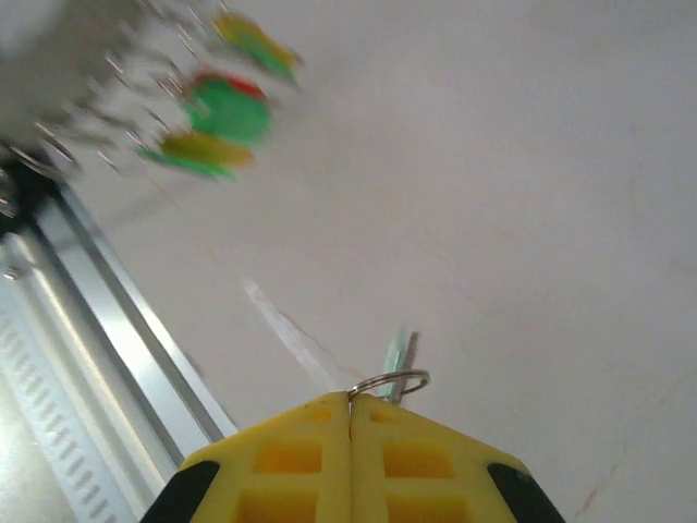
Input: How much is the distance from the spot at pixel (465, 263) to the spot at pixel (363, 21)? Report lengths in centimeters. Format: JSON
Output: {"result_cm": 15.4}
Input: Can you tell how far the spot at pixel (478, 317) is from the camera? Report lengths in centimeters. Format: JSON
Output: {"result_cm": 20.6}
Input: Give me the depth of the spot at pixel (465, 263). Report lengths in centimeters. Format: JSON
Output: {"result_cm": 21.1}
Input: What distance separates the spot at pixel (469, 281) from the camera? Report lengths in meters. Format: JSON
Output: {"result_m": 0.210}
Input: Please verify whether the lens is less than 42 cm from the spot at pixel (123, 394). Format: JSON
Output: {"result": true}
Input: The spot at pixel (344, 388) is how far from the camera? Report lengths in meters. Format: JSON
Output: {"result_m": 0.223}
